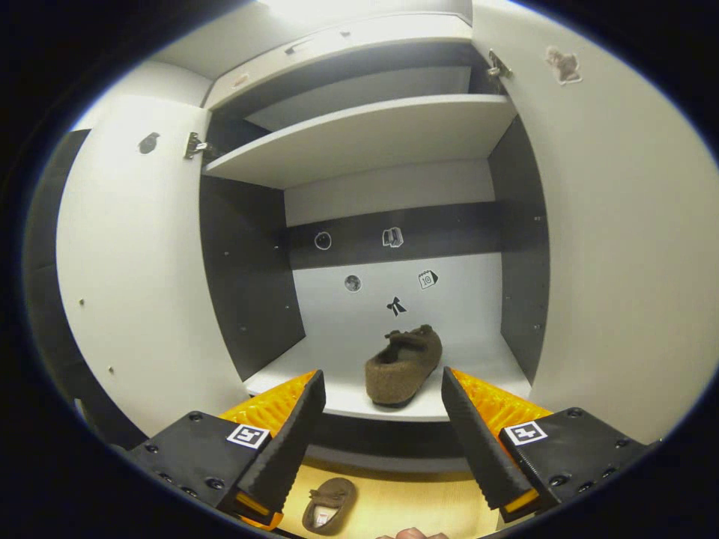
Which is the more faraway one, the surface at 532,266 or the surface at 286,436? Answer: the surface at 532,266
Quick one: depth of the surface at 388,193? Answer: approx. 51.2 cm
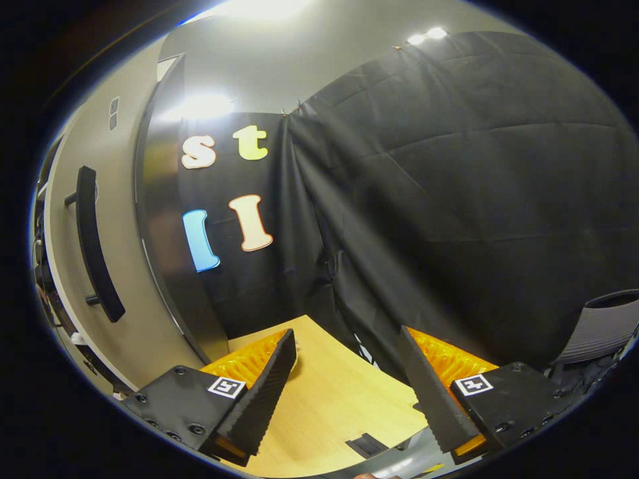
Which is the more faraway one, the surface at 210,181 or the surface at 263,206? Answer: the surface at 263,206
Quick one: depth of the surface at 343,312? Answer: approx. 102.4 cm
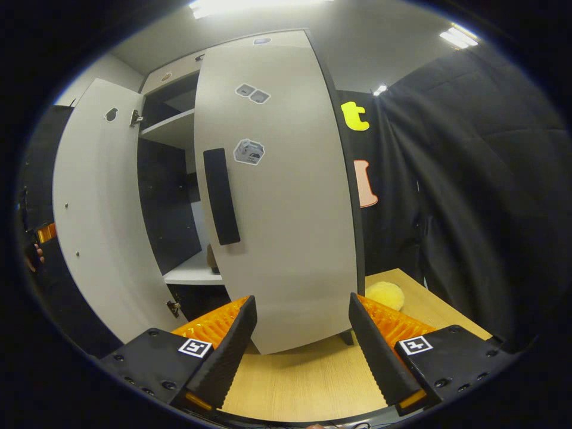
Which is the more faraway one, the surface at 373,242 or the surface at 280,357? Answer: the surface at 373,242
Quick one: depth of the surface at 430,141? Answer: approx. 73.2 cm
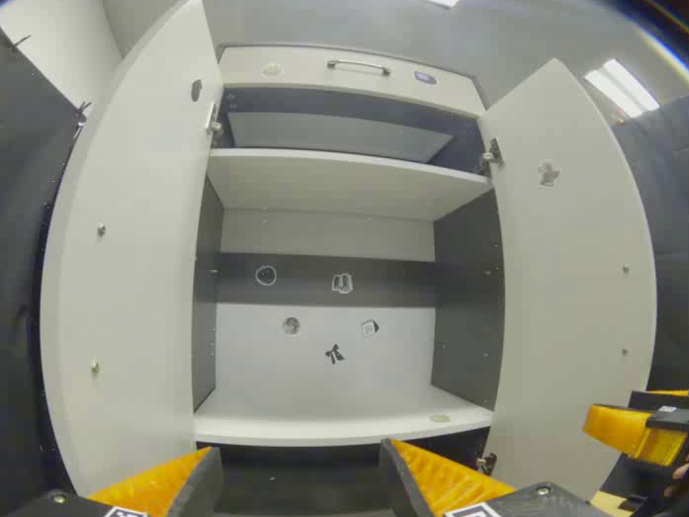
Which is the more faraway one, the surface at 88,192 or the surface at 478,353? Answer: the surface at 478,353
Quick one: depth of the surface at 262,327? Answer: approx. 63.7 cm
